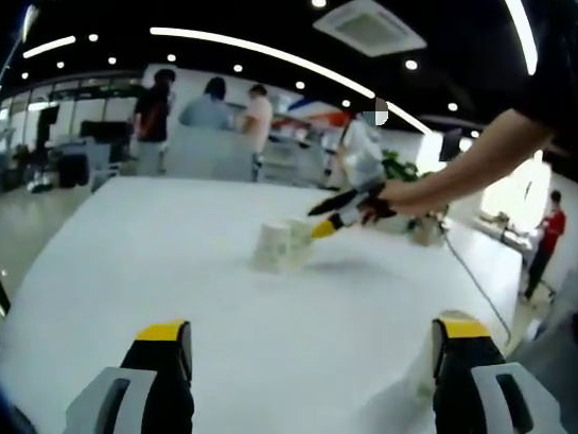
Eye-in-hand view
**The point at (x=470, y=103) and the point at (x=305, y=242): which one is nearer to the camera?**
The point at (x=305, y=242).

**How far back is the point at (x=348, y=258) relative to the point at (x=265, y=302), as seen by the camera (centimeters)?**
20.3 centimeters.

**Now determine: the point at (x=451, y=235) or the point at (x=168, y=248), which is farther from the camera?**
The point at (x=451, y=235).

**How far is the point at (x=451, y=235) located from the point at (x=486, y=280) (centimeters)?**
60.7 centimeters.

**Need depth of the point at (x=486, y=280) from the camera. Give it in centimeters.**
50.8 centimeters.

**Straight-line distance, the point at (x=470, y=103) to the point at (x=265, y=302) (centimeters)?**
482.7 centimeters.

